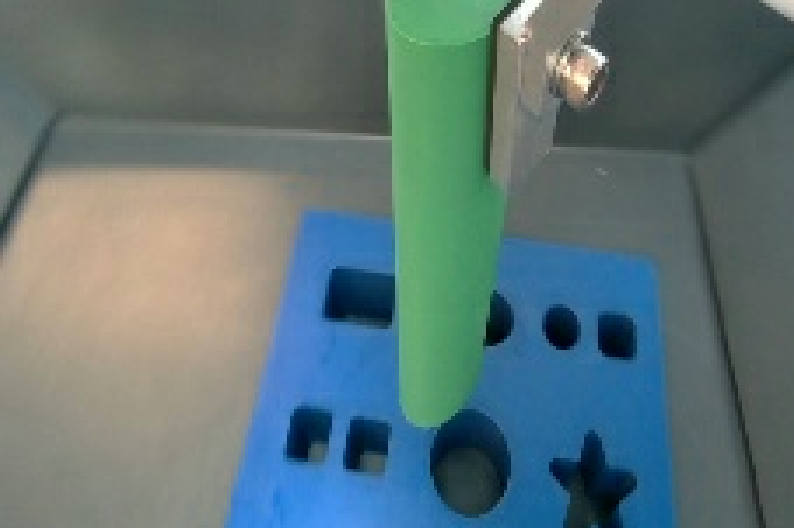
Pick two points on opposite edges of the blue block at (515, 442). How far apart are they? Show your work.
Physical size ≈ 22.8 cm
Edges: (246, 442), (666, 442)
Apparent size = 666 - 246 = 420 px
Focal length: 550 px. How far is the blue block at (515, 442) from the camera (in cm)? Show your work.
Distance from the camera = focal length * physical size / apparent size = 550 * 22.8 / 420 = 29.9 cm
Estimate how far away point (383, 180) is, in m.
0.433
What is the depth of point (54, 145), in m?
0.448
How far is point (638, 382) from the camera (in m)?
0.310
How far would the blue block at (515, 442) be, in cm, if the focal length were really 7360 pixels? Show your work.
Distance from the camera = focal length * physical size / apparent size = 7360 * 22.8 / 420 = 399.5 cm
